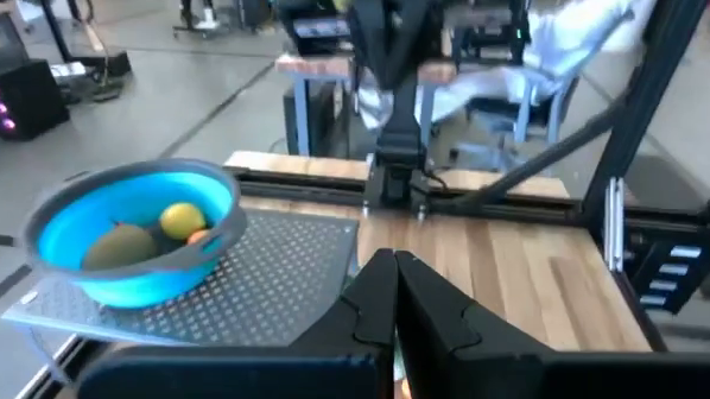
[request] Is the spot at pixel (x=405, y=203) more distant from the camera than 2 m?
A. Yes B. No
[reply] B
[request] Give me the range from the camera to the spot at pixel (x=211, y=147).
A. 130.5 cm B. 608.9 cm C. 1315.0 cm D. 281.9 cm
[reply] D
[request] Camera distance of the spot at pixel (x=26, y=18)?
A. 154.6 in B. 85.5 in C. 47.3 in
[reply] A
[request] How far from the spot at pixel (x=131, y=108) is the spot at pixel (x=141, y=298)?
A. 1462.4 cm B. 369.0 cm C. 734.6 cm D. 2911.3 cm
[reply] B
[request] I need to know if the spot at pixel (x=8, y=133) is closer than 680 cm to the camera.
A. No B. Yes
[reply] B
